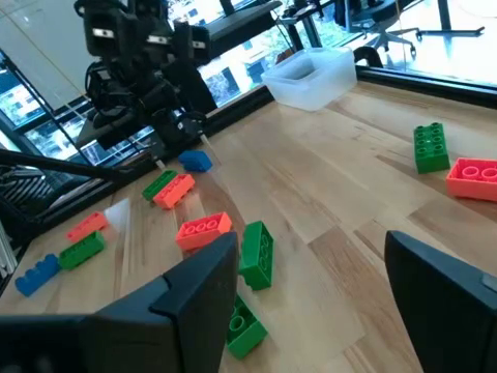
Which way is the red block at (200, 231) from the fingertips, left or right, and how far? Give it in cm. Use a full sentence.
For the fingers to line up with the red block at (200, 231), the hand should shift 11 centimetres left.
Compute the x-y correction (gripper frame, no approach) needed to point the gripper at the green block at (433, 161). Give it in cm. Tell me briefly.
It's 14 centimetres right and 4 centimetres down.
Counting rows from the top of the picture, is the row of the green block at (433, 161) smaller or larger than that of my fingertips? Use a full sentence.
The row number is smaller for the green block at (433, 161).
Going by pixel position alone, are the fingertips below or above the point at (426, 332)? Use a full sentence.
The fingertips appear above the point at (426, 332) in the frame.
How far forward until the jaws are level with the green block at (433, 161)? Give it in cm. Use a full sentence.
The along-axis distance from the fingertips to the green block at (433, 161) works out to 24 centimetres.
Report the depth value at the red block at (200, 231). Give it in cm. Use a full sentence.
The camera sees the red block at (200, 231) at a depth of 40 centimetres.
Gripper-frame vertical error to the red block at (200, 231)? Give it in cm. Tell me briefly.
It's 13 centimetres down.
